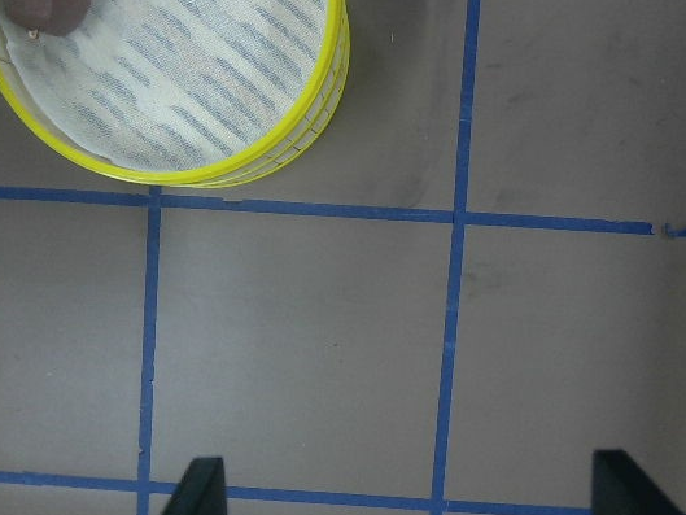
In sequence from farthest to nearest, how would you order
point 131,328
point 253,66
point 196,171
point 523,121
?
point 131,328 > point 523,121 > point 253,66 > point 196,171

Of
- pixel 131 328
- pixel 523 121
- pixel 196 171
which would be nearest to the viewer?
pixel 196 171

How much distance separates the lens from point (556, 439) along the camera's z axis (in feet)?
1.611

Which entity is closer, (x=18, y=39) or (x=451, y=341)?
(x=18, y=39)

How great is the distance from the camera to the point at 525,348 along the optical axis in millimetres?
484

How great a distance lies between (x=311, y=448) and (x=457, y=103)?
0.304m

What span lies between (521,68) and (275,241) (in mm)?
238

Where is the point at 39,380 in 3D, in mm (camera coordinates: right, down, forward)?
(-251, 102, 506)

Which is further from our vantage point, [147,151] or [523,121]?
[523,121]

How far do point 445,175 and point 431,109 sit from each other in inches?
2.09

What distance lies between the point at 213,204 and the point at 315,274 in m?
0.099

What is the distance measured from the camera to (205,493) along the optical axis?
0.427 ft

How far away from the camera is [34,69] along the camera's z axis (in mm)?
377

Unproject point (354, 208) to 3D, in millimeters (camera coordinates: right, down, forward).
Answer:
(9, -39, 478)

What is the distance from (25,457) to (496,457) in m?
0.392

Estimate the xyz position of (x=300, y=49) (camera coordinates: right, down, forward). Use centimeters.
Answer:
(-2.7, -13.3, 38.1)

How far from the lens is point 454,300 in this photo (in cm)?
48.2

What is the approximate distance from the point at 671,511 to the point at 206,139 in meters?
0.340

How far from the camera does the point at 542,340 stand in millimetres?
483

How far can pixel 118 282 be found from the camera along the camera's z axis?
494 mm

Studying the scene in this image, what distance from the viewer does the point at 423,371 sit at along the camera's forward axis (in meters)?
0.490

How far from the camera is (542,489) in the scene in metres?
0.496

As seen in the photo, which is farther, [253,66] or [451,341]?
[451,341]
